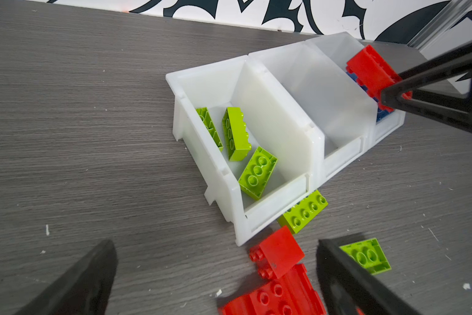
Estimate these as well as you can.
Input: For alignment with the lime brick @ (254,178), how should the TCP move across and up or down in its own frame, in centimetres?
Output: Right 5.4cm and down 7.6cm.
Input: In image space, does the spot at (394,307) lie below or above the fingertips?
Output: Below.
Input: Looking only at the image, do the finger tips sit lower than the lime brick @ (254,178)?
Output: Yes.
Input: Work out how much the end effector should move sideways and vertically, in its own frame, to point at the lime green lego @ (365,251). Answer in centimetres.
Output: Right 18.1cm and down 13.8cm.
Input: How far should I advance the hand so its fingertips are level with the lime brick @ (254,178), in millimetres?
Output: 149mm.
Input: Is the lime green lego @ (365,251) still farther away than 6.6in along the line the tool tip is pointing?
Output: No.
